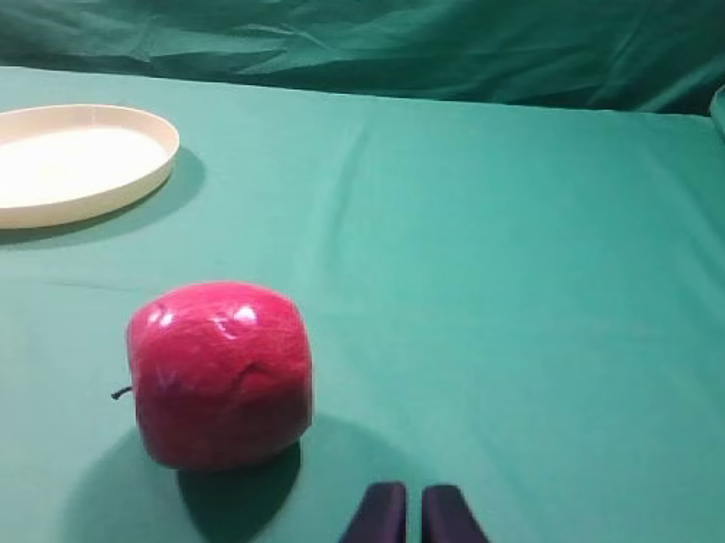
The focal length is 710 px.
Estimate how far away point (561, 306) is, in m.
0.405
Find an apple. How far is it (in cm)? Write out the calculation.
Pixel: (220, 373)
Edge pixels: (214, 282), (228, 468)
Apparent span = sqrt((228 - 214)^2 + (468 - 282)^2) = 187 px
Real span: about 7.4 cm
Distance from the camera = focal length * real span / apparent span = 710 * 7.4 / 187 = 28.1 cm
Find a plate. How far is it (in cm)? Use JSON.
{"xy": [57, 162], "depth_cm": 53.5}
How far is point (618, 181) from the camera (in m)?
0.535
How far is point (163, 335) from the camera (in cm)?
26.2
